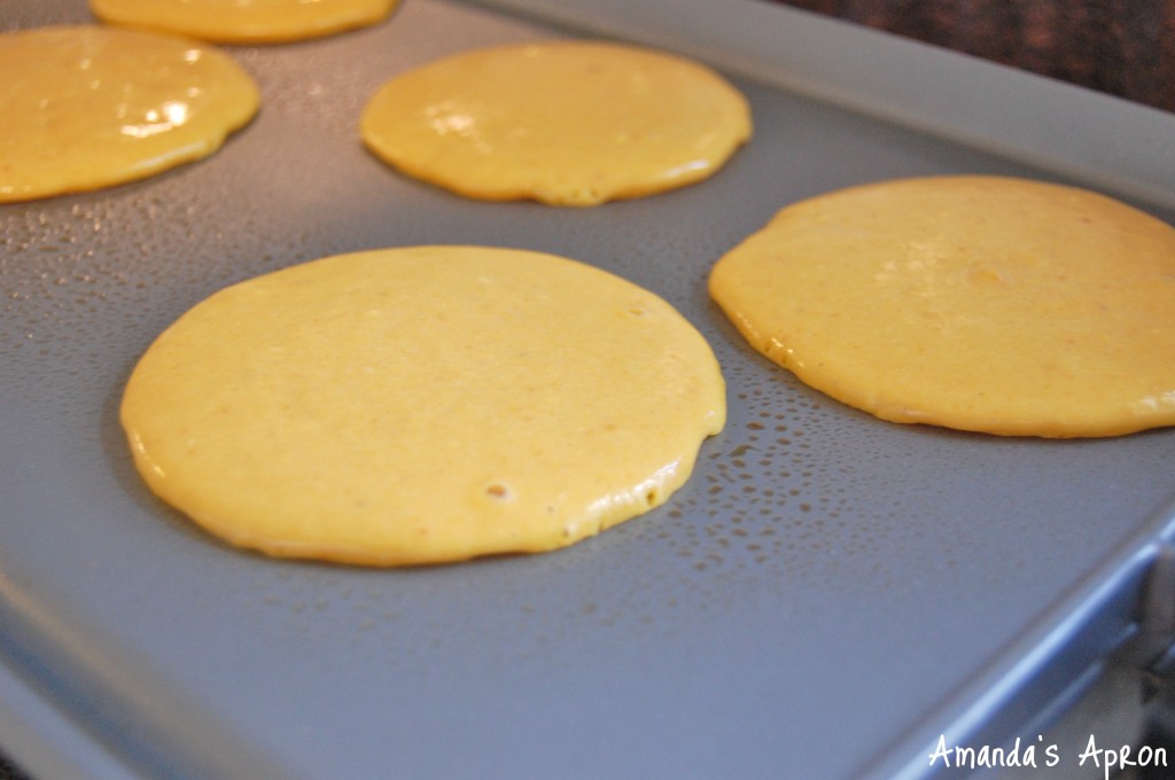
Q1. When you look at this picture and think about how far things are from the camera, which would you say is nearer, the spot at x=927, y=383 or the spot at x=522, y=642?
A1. spot at x=522, y=642

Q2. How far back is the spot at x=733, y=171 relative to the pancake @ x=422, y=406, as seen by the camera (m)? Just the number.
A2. 0.099

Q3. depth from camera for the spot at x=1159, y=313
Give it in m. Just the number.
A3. 0.393

